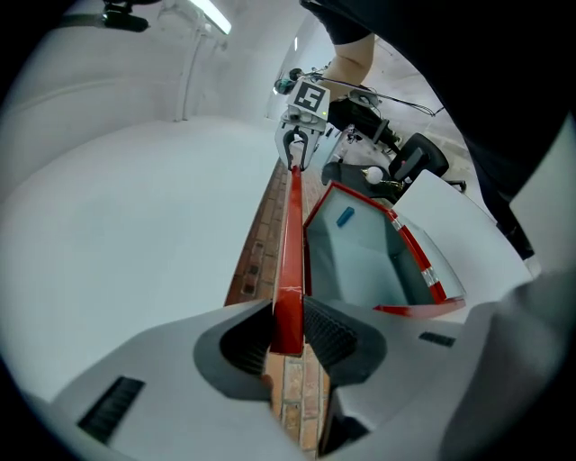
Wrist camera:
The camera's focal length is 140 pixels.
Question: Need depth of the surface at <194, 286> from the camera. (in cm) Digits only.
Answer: 25.5

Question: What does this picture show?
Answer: A fisheye view from a gripper holding a long red piece, with another gripper at its far end, an open red-edged box with a pale interior beside it, and a person and an office chair in the background.

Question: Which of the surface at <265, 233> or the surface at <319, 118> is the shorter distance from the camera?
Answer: surface at <319, 118>

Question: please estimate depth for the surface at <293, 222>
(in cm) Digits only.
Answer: 17.1

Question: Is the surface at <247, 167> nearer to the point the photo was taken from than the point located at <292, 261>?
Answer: no

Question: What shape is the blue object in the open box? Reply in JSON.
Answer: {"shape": "oblong"}

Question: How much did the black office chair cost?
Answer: The photo doesn't show what the chair cost, so I can't tell.

